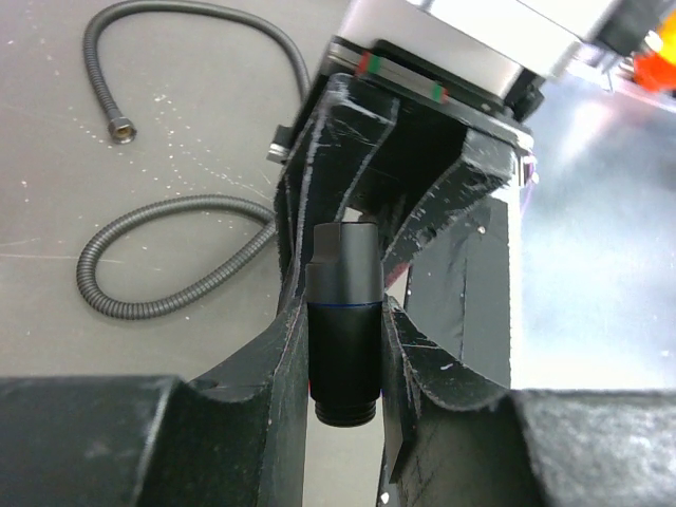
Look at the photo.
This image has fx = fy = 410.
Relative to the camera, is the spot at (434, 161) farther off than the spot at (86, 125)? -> no
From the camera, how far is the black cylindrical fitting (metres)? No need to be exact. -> approximately 0.13 m
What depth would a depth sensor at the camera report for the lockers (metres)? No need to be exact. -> no lockers in view
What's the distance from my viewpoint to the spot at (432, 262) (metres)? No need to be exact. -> approximately 0.44 m
